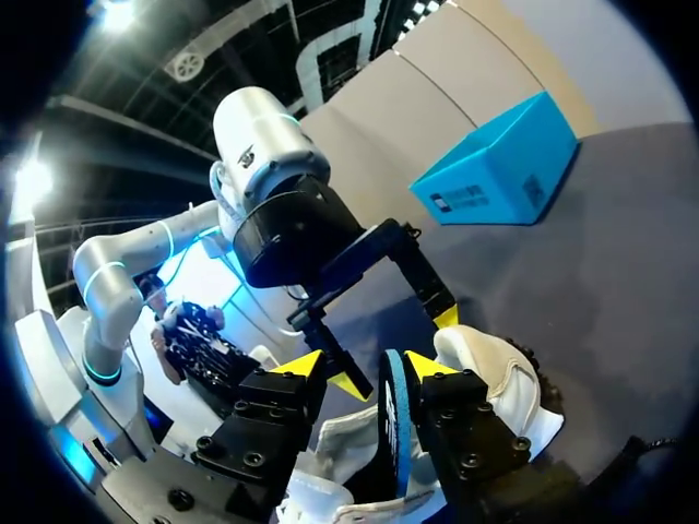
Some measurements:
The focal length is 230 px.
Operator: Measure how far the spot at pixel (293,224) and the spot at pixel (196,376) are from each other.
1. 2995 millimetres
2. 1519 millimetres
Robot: 2
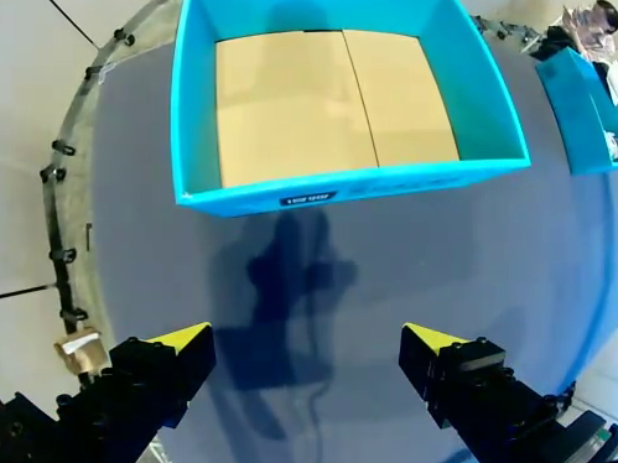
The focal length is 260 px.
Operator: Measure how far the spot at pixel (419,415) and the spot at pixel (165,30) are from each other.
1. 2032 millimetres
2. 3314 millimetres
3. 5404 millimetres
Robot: 1
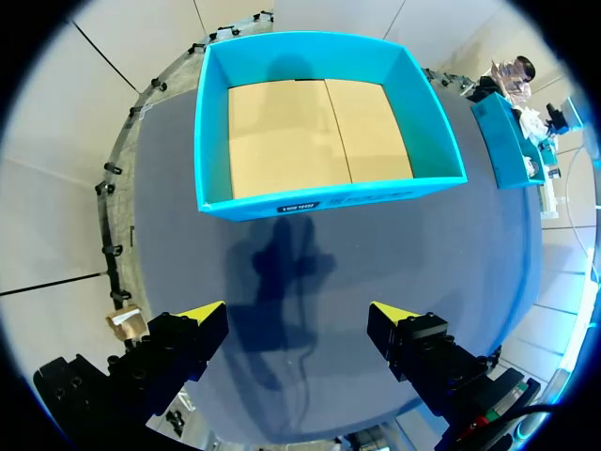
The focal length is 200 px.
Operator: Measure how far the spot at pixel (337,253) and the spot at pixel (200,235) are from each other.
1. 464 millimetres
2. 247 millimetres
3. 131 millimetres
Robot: 2
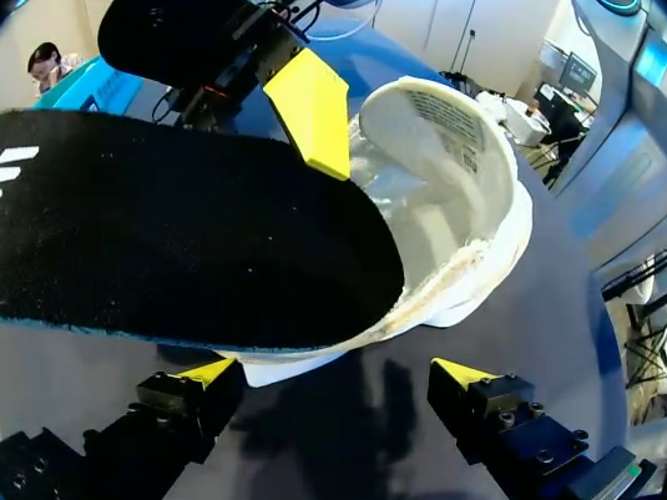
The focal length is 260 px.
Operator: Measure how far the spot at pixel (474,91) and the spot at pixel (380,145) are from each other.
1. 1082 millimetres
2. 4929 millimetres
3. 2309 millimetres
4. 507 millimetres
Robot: 3
